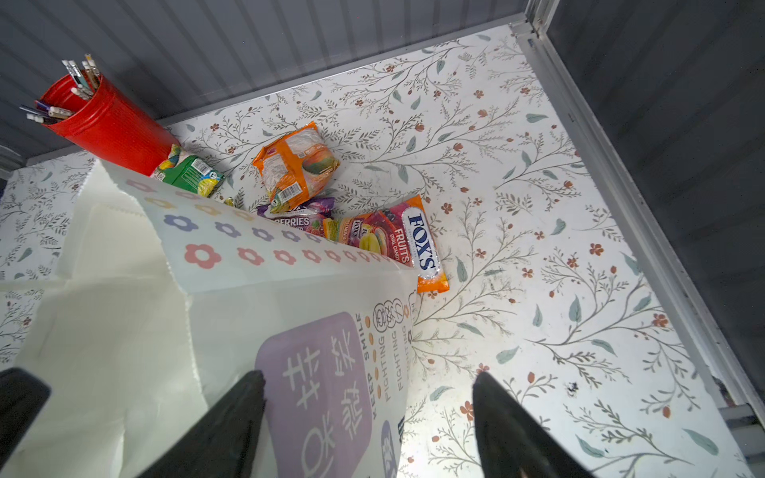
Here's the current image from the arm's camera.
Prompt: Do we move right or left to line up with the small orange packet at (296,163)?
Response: left

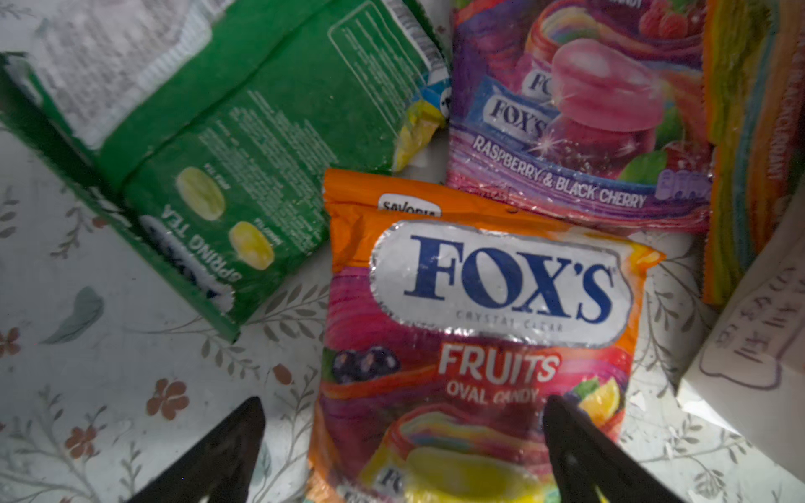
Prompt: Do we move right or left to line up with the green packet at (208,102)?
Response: left

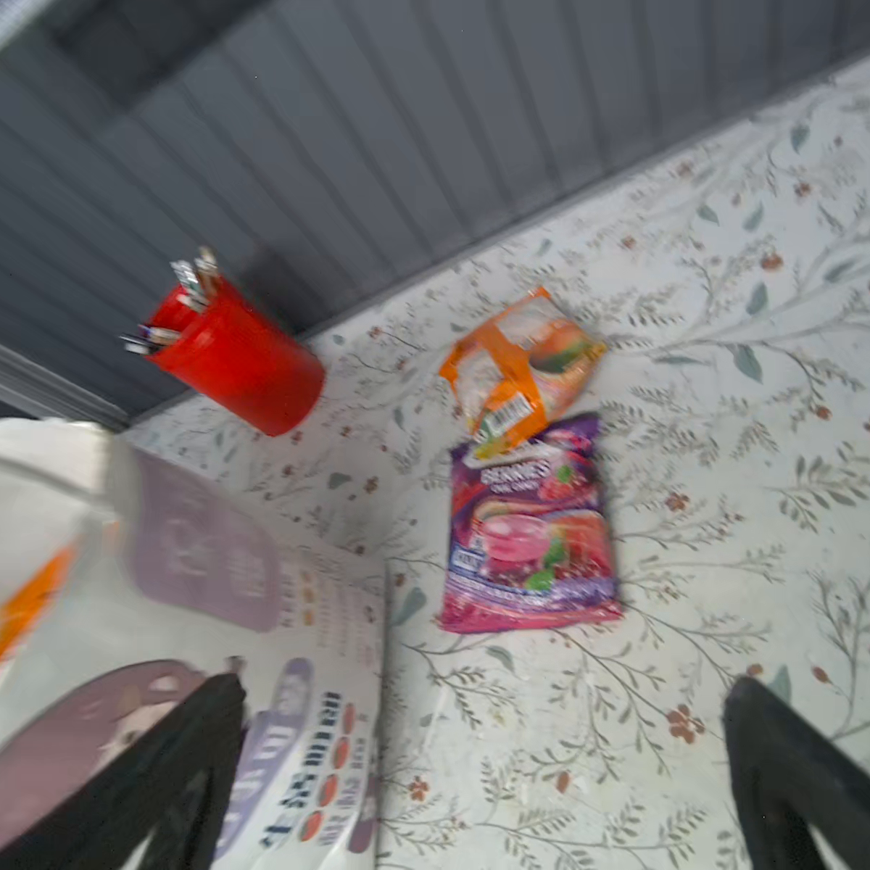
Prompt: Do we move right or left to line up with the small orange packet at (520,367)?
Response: right

